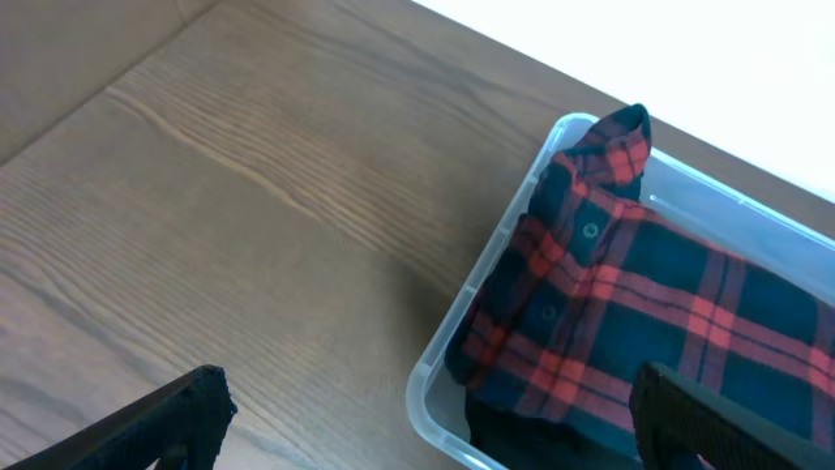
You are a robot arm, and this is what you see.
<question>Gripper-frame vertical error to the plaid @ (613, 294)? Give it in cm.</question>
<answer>The up/down offset of the plaid @ (613, 294) from the tool axis, in the gripper frame, is 9.3 cm down.</answer>
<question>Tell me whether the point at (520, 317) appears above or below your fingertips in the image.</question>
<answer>The point at (520, 317) appears above the fingertips in the image.</answer>
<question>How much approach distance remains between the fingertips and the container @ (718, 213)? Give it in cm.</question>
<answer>Approximately 24.3 cm.</answer>
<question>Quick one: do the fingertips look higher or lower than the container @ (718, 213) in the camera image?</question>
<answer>In the camera image, the fingertips appear lower than the container @ (718, 213).</answer>
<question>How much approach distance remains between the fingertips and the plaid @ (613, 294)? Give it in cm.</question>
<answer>Approximately 17.5 cm.</answer>
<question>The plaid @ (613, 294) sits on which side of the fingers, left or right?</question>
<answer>The answer is right.</answer>
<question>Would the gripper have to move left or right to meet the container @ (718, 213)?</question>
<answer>Right, as far as I can tell.</answer>
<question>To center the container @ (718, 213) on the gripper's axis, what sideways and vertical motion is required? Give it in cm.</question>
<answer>Go 24.1 cm to the right and 6.1 cm down.</answer>
